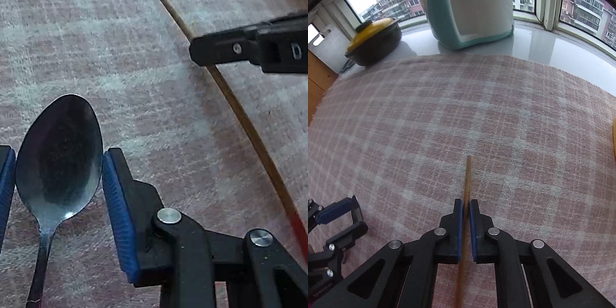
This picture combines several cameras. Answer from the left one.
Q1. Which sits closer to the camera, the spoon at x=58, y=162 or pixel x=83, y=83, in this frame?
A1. spoon at x=58, y=162

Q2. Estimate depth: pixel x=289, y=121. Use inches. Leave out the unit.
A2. 9.3

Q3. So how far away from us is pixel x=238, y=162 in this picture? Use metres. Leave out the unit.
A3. 0.200

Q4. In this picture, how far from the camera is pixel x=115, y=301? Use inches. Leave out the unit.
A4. 5.6

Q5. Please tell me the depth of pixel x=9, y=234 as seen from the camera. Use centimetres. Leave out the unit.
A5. 12.9

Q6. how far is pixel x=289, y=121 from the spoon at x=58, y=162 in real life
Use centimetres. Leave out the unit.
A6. 18.9

